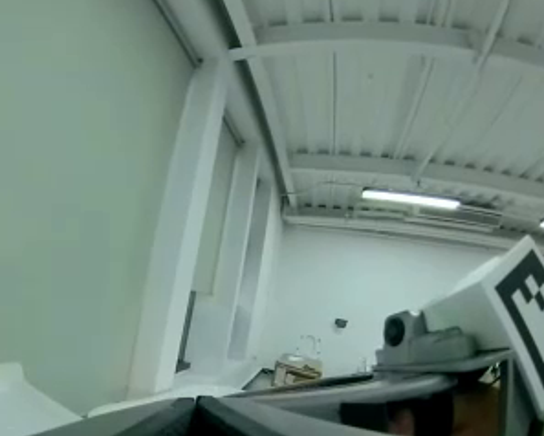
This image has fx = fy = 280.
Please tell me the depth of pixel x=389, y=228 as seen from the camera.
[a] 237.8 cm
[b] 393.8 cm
[b] 393.8 cm

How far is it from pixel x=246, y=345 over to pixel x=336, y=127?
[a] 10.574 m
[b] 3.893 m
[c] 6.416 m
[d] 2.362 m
[d] 2.362 m

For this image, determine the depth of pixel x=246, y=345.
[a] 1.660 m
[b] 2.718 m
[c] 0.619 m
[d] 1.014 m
[b] 2.718 m

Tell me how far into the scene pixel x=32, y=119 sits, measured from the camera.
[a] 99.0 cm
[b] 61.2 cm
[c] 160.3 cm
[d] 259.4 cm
[b] 61.2 cm

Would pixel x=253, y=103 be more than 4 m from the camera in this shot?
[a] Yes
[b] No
[b] No

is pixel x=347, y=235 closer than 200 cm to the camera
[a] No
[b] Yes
[a] No

